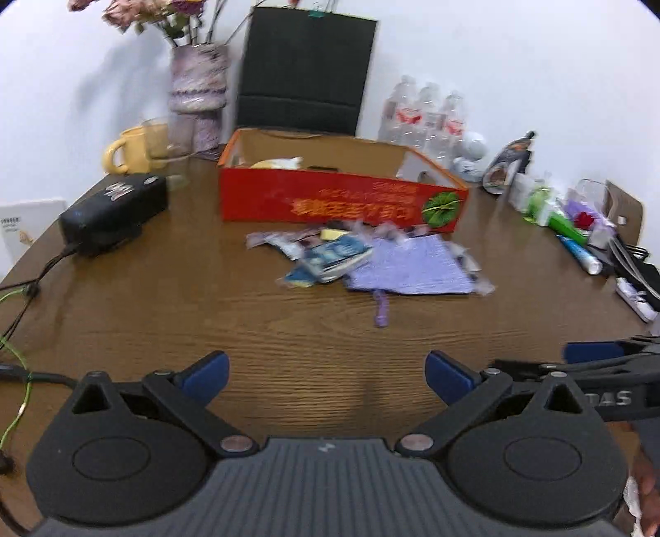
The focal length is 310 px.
> Estimate the camera's range to the surface at (229, 415).
A) 11.0 cm
B) 17.1 cm
B
> For my depth test, please say which of the surface at (481, 92) and the surface at (220, 473) is the farther object.
A) the surface at (220, 473)
B) the surface at (481, 92)
B
> Not the pixel distance, the real one: how far is the surface at (418, 386) from the surface at (232, 340)?
A) 14.1 cm
B) 37.1 cm
C) 22.9 cm
D) 8.7 cm
A
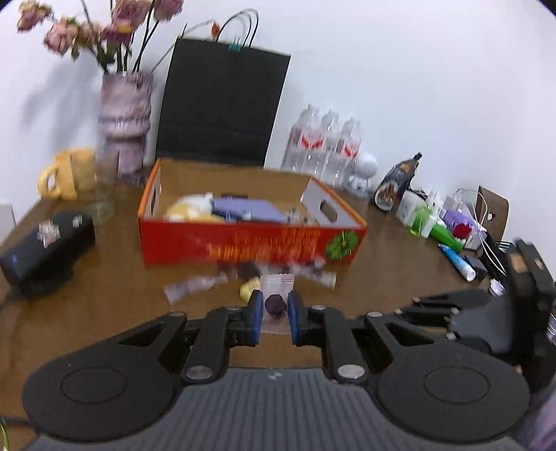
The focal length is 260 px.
> Estimate the camera's range to the surface at (482, 129).
A) 78.4 cm
B) 170.2 cm
A
> For my depth test, please say which of the surface at (138, 256) and the surface at (359, 291) is the farther object.
A) the surface at (359, 291)
B) the surface at (138, 256)
A
> Not the pixel distance, the real one: how far is the surface at (359, 291) from the surface at (138, 256)?
A) 335.5 cm
B) 152.9 cm
C) 31.7 cm
D) 69.7 cm
C
